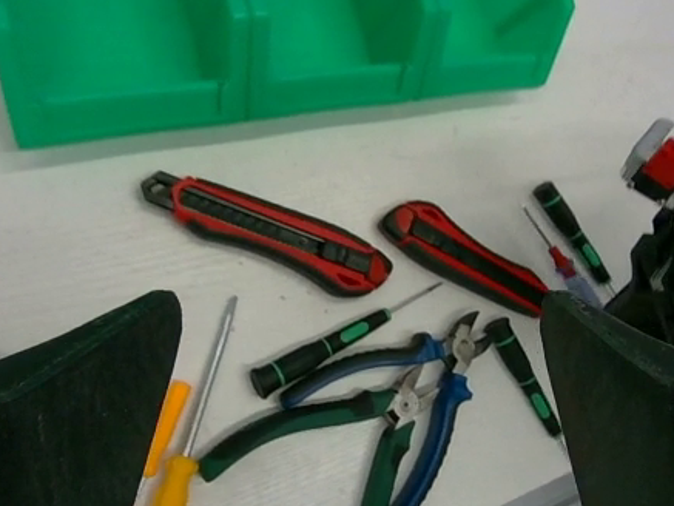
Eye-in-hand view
Prompt: In screen terms, is the green-black precision screwdriver @ (293, 366) up or down from the red precision screwdriver @ (565, 259)?
Response: down

Prompt: Left or right: which way does the red precision screwdriver @ (565, 259) travel to reach the green-black precision screwdriver @ (293, 366) in this shot?
Response: left

Prompt: Would going 47 millimetres forward leave the gripper's fingertips short of the green-black precision screwdriver @ (293, 366)?
Response: Yes.

